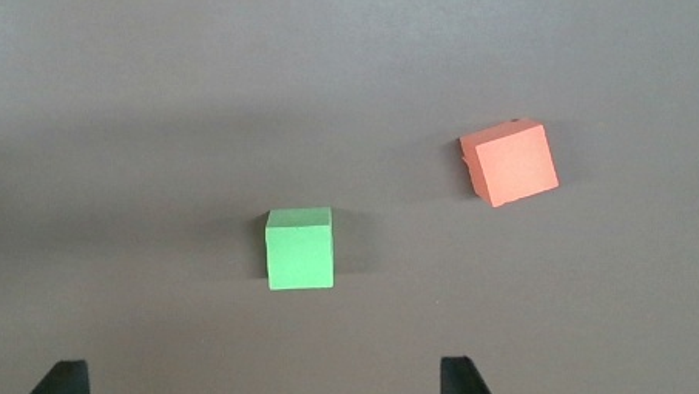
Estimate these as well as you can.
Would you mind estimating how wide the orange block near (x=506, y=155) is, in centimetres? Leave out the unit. 7
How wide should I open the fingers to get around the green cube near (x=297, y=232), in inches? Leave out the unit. 2
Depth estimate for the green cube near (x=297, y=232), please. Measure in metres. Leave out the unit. 0.54
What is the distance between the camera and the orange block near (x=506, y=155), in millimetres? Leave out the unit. 523
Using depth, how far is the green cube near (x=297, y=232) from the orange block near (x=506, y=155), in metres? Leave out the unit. 0.20
